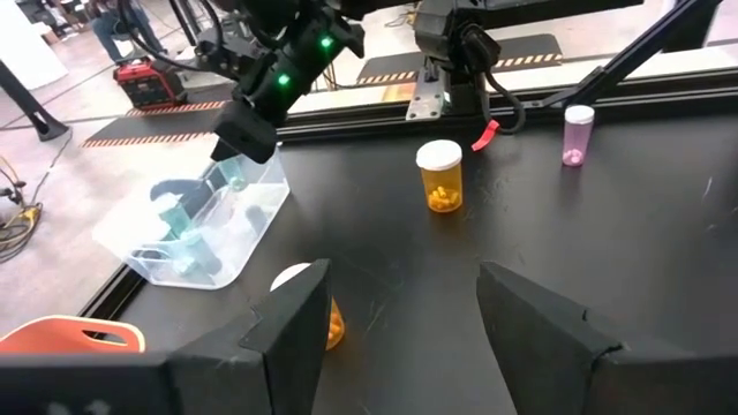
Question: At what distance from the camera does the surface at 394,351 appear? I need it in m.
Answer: approximately 0.300 m

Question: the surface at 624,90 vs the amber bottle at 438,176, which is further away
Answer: the surface at 624,90

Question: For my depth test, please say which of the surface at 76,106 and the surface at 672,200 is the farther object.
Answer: the surface at 76,106

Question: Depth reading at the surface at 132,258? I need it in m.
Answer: approximately 0.381 m

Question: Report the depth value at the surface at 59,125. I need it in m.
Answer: approximately 3.431 m

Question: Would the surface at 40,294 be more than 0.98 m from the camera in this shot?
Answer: yes

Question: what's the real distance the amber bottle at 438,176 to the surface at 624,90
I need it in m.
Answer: approximately 0.306 m

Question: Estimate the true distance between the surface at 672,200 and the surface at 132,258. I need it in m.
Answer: approximately 0.538 m

